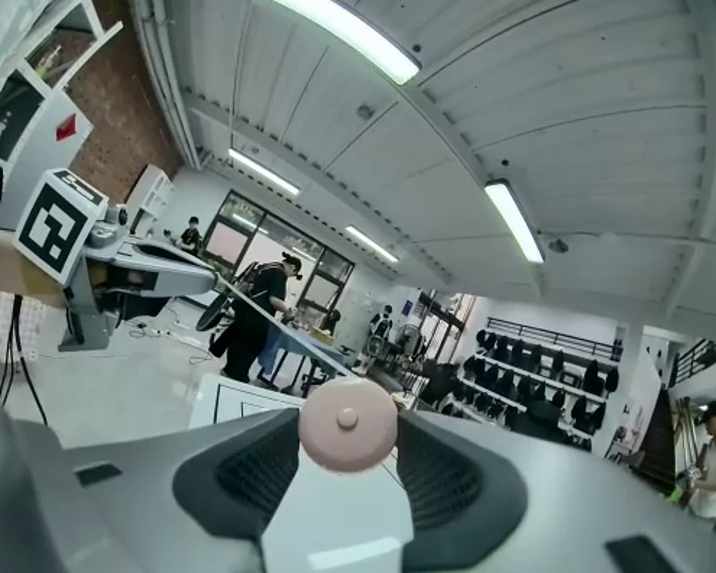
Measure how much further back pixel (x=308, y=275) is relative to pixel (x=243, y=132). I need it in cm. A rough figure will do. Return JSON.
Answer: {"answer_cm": 249}
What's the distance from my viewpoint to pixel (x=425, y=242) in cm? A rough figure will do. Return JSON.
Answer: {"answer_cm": 374}
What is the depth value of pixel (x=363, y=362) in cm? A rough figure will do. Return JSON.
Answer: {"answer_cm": 528}
